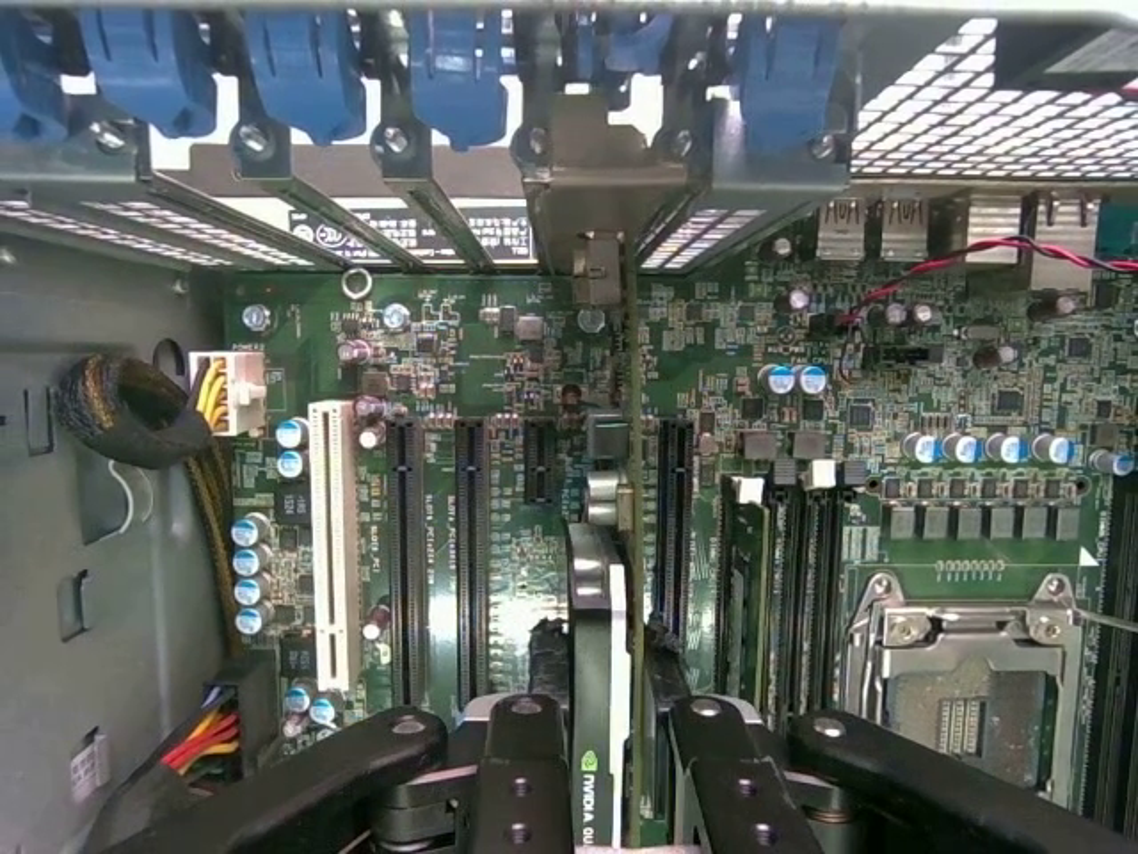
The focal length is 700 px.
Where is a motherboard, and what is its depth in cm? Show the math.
Position in the image: (872, 529)
Endpoints: (235, 484), (1110, 541)
Size in the image = √((1110 − 235)² + (541 − 484)²) = 877 px
Actual size ≈ 27.4 cm
Distance from the camera = focal length × actual size / size in the image = 700 × 27.4 / 877 = 21.9 cm
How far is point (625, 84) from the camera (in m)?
0.097
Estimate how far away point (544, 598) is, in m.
0.219
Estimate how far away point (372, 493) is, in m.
0.213
